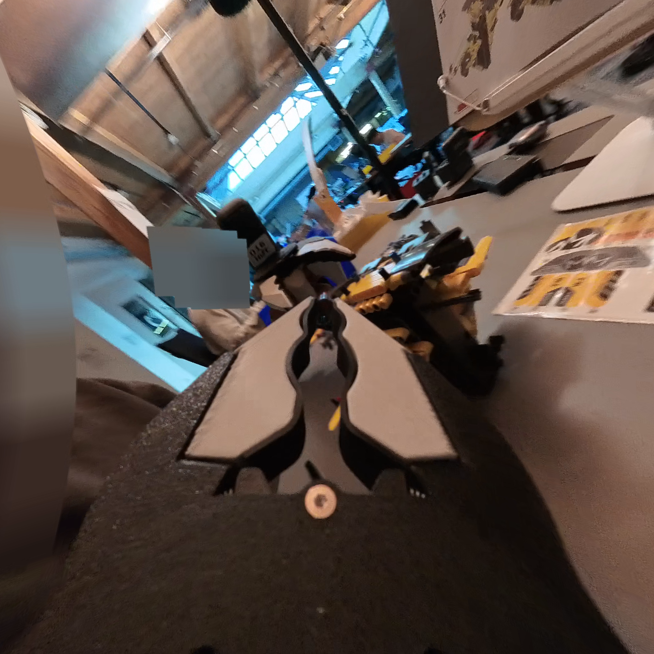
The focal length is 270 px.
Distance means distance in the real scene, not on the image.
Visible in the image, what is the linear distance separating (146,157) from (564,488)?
621.8 centimetres

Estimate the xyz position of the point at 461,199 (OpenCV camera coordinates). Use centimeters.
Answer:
(27.0, -25.7, 55.2)

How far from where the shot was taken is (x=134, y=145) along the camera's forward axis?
419.9 cm

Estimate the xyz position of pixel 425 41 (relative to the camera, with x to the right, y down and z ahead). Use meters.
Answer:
(0.116, -0.338, 0.325)

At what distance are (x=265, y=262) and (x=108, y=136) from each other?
15.422 ft

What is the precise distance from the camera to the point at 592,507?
0.131 meters

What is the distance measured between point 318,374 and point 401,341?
27.9cm

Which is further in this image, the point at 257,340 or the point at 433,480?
the point at 257,340

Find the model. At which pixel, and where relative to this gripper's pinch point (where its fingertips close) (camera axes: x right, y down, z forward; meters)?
(406, 279), offset (0.048, -0.014, 0.013)

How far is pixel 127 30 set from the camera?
1.895 m

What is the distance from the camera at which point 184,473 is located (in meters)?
0.060

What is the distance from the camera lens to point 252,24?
12.586ft

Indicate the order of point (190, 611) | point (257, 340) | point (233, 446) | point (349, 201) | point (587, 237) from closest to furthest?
point (190, 611), point (233, 446), point (257, 340), point (587, 237), point (349, 201)

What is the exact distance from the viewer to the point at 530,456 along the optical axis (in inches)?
6.42

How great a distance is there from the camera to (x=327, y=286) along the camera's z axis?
1.182ft

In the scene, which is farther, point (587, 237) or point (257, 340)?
point (587, 237)

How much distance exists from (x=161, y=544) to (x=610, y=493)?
0.187 meters

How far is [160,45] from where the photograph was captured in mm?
2769
